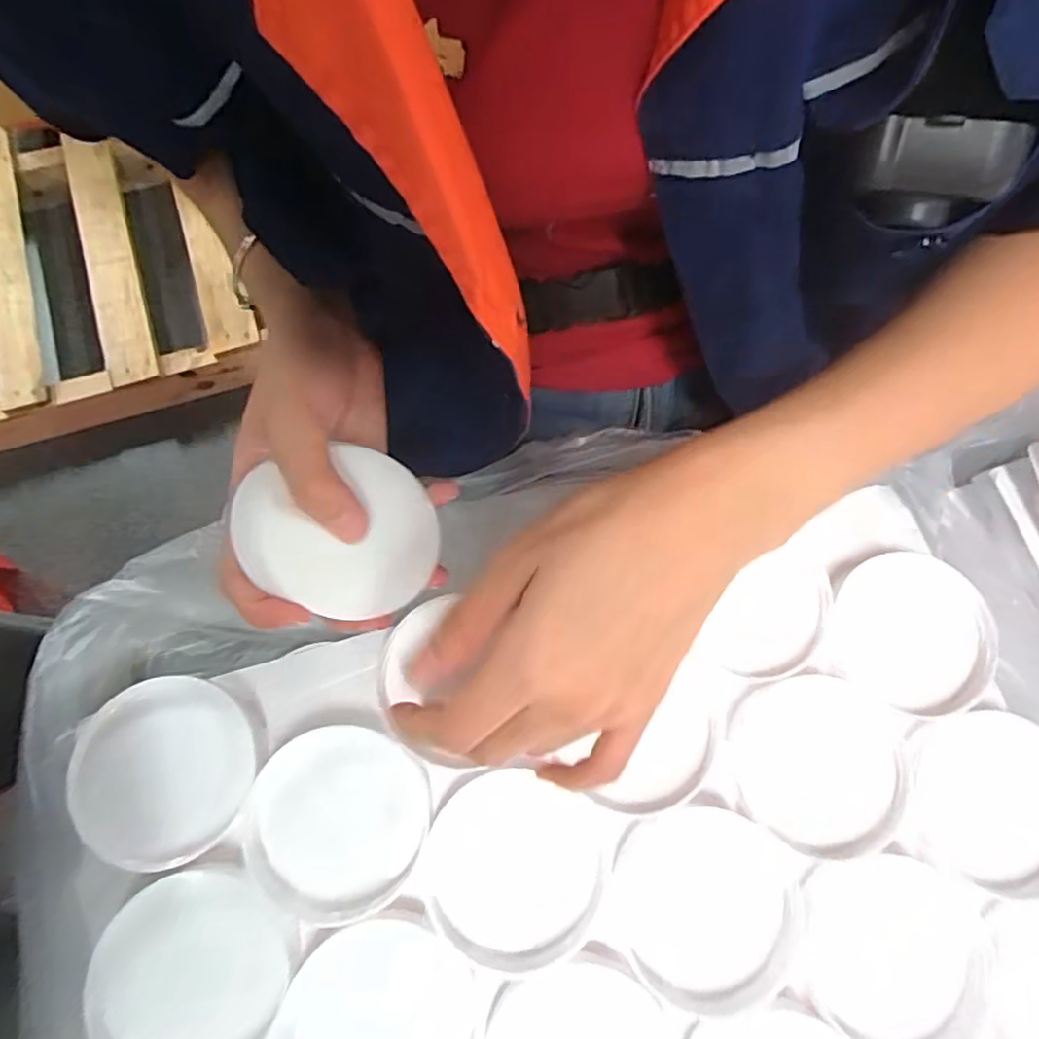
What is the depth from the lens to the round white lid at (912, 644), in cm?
30.9
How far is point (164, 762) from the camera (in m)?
0.276
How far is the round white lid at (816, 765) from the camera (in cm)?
29.5
